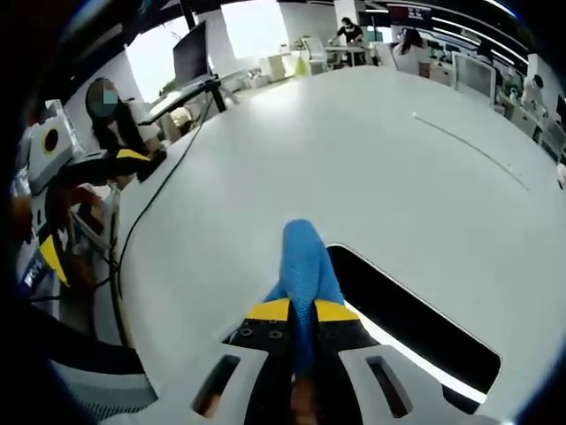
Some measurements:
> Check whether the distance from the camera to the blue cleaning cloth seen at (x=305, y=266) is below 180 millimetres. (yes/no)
yes
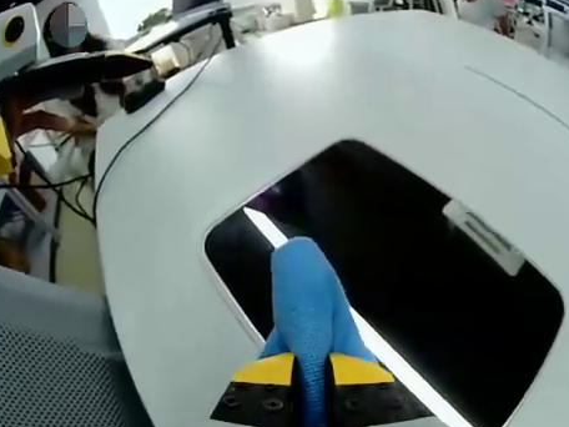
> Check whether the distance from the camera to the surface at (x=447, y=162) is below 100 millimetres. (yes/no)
no
